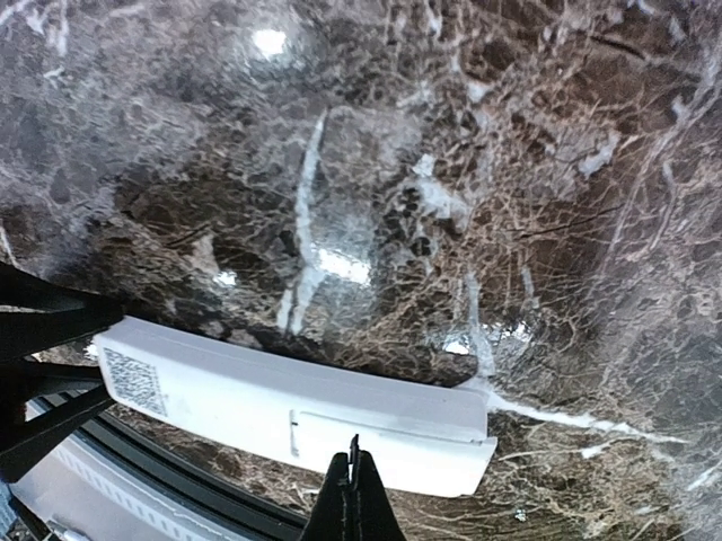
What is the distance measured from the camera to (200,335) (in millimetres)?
141

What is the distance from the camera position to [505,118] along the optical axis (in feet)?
0.294

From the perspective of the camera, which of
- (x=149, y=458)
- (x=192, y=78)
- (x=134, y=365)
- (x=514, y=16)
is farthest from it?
(x=149, y=458)

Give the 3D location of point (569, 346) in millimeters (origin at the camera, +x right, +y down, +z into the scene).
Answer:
(69, 24, 107)

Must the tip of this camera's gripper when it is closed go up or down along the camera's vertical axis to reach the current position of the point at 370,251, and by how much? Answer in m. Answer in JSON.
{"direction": "up", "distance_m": 0.058}

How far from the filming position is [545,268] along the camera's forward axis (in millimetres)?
101

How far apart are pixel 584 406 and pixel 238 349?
12.4cm

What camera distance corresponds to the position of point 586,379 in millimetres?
109

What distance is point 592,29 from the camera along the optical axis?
7.4 cm

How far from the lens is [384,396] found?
11.5 centimetres

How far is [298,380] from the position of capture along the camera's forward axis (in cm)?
11.9

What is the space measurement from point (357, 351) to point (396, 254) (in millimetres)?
36

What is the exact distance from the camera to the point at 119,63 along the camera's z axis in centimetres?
10.8

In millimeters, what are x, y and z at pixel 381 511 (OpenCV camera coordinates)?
(6, 46, 65)

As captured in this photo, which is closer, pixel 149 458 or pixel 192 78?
pixel 192 78

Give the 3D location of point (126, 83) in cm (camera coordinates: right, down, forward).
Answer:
(-7.9, -6.7, 11.0)

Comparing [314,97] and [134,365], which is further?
[134,365]

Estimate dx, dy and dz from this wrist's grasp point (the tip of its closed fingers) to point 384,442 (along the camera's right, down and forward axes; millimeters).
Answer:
(10, 0, 15)

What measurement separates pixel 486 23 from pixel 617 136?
0.151ft

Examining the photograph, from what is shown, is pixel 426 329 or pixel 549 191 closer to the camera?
pixel 549 191

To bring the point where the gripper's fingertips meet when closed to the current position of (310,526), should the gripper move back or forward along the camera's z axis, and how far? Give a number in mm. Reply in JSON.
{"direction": "back", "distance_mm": 33}

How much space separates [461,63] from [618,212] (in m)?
0.059

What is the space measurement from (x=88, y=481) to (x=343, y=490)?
0.992ft

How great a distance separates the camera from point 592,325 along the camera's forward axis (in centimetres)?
10.3

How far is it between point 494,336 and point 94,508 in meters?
0.394

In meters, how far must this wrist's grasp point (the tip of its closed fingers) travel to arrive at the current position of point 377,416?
0.019

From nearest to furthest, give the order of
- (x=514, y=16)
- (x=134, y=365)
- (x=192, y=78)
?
(x=514, y=16) < (x=192, y=78) < (x=134, y=365)
